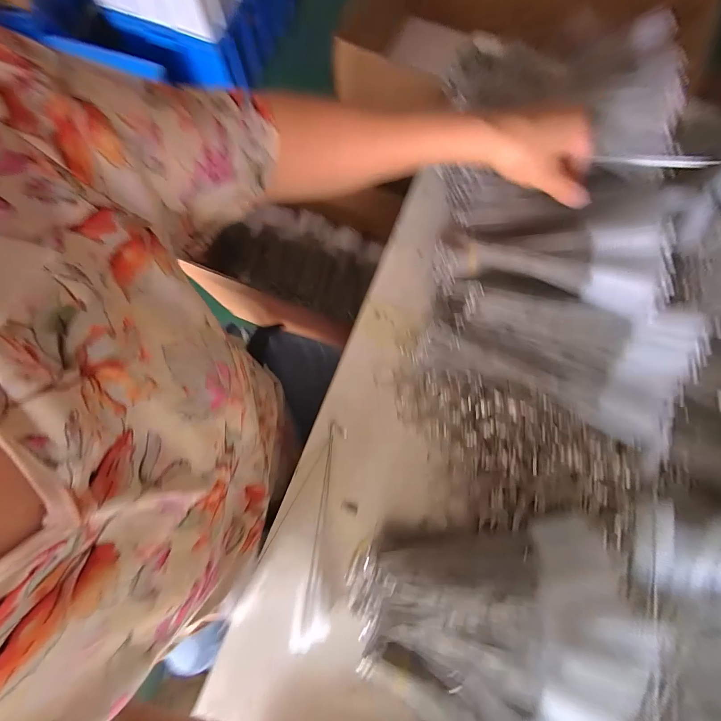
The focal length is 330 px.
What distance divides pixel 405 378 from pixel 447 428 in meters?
0.069

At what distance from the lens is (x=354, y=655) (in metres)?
0.320

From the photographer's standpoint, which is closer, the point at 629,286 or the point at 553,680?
the point at 553,680

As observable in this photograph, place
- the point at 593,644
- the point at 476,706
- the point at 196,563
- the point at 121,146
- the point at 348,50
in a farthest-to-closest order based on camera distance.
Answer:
the point at 348,50
the point at 476,706
the point at 593,644
the point at 196,563
the point at 121,146

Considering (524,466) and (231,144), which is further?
(524,466)

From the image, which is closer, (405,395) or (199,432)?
(199,432)

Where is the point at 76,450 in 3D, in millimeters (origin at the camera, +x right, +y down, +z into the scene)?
(-128, 40, 150)

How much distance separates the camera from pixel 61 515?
14.7 cm

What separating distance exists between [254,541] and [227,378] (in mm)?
169

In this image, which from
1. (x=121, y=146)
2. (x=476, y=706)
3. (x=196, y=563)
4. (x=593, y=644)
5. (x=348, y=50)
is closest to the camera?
(x=121, y=146)

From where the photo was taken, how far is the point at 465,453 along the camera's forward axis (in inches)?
13.46

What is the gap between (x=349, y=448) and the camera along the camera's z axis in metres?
0.368

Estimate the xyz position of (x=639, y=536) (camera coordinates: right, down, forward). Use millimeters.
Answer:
(242, 153, 290)

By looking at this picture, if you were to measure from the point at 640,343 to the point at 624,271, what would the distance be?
0.069m

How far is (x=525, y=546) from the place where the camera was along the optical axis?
0.959 feet

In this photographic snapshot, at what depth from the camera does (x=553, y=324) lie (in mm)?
329

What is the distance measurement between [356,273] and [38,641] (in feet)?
2.793

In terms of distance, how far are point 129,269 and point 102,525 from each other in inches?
5.41

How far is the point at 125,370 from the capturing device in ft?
0.593

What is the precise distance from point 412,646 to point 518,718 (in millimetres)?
90

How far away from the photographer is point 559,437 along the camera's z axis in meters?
0.317

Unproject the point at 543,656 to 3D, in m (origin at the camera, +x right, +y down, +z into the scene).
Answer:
(0.138, 0.224, 0.253)

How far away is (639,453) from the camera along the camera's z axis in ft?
0.988
